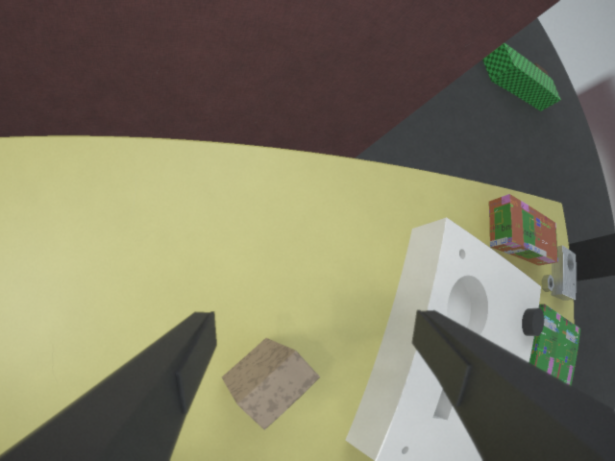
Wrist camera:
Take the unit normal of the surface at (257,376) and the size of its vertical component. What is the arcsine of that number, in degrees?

0

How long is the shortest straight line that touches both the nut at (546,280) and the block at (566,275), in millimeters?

12

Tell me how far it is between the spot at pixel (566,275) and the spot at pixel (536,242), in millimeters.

119

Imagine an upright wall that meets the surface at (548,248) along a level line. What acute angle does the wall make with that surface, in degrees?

90

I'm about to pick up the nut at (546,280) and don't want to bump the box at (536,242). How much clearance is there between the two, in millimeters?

19

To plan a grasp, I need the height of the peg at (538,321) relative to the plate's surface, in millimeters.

12

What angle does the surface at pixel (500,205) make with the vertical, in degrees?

0

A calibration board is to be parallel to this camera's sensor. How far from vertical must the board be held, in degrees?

65

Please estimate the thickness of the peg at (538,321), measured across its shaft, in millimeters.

27

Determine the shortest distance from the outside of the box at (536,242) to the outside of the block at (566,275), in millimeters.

43

